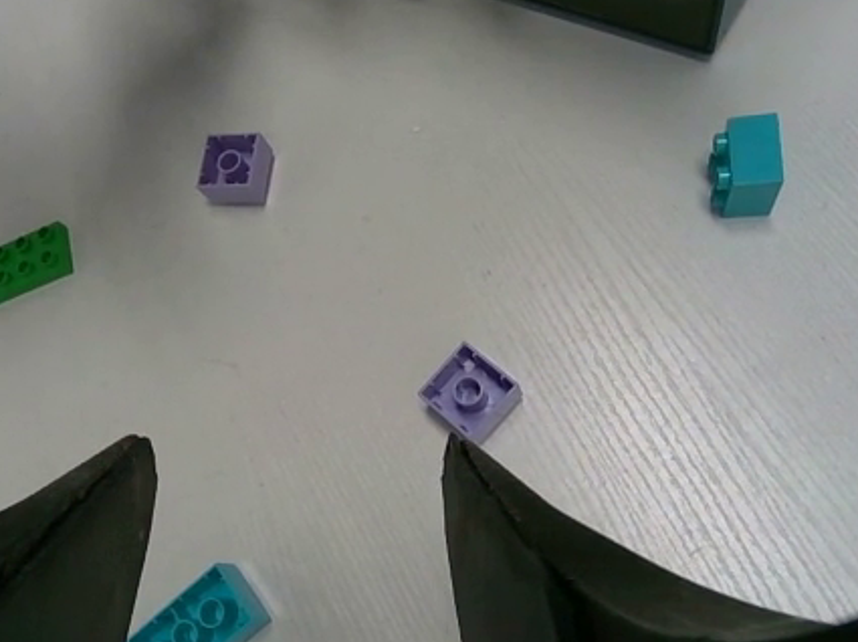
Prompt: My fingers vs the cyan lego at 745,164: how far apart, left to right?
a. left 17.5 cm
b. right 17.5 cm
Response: b.

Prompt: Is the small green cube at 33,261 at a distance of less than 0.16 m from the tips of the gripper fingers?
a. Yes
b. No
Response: b.

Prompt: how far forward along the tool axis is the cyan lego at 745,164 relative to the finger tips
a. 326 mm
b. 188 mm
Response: b.

